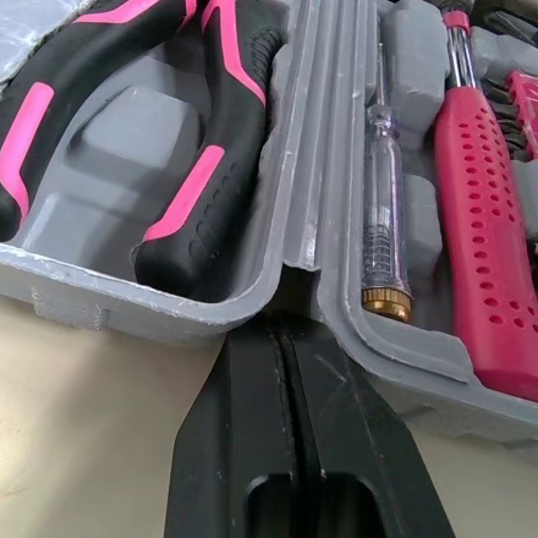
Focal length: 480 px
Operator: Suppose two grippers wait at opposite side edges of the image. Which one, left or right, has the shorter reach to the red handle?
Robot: right
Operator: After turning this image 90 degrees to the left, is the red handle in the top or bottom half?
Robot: top
